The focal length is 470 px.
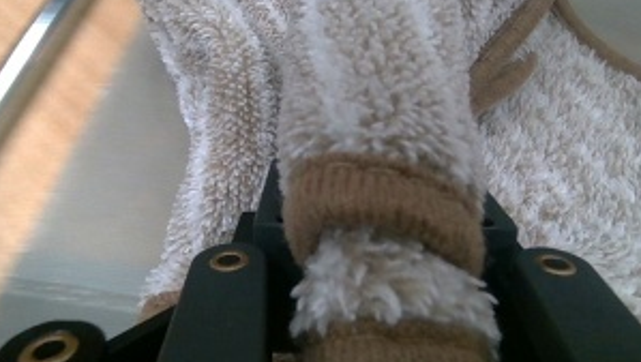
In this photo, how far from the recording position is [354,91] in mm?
78

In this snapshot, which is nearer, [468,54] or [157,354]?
[157,354]

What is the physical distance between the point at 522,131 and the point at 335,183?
8.1 centimetres

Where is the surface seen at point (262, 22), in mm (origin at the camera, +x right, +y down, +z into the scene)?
(-14, -39, 113)

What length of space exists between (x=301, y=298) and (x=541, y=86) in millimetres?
112

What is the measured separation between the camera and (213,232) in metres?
0.10

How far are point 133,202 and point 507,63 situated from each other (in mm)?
113

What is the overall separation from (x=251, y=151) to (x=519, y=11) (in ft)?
0.28

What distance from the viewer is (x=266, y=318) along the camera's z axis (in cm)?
6.3

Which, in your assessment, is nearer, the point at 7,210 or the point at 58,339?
the point at 58,339

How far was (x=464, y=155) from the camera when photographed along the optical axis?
0.07 meters

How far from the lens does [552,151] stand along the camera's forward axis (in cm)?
12.4

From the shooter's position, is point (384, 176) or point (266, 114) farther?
point (266, 114)

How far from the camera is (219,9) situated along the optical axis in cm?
11.2

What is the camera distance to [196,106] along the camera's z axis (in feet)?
0.37

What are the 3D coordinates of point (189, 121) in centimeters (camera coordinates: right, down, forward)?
(-3.3, -1.5, 11.9)

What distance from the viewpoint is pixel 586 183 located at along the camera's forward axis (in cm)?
11.7
